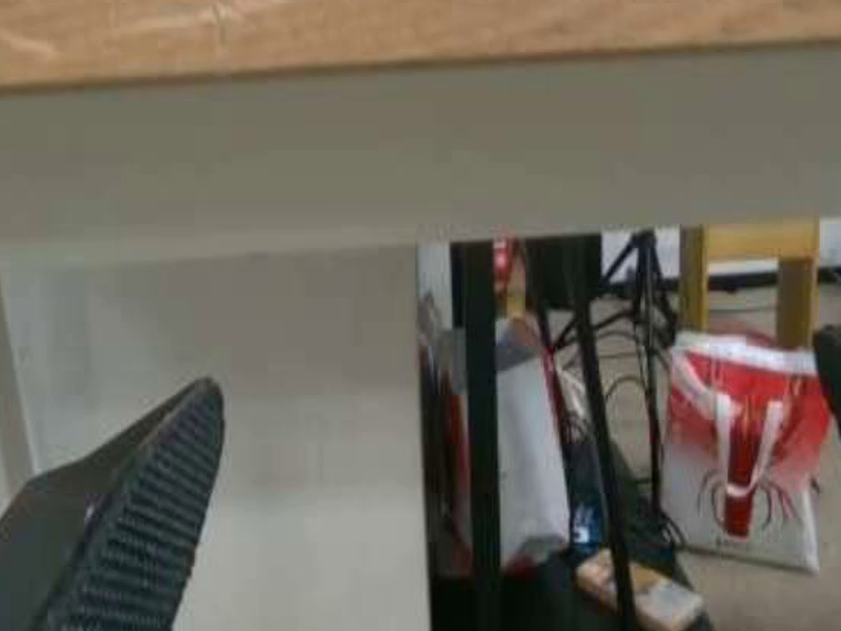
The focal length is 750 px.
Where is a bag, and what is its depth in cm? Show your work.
Location: (745, 403)
Edges: (665, 444), (817, 455)
Apparent span = sqrt((817 - 665)^2 + (455 - 444)^2) = 152 px
True span: about 26.1 cm
Depth = focal length * true span / apparent span = 750 * 26.1 / 152 = 128.8 cm
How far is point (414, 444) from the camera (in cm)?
87.5
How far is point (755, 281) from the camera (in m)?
3.004
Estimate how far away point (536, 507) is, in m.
1.145
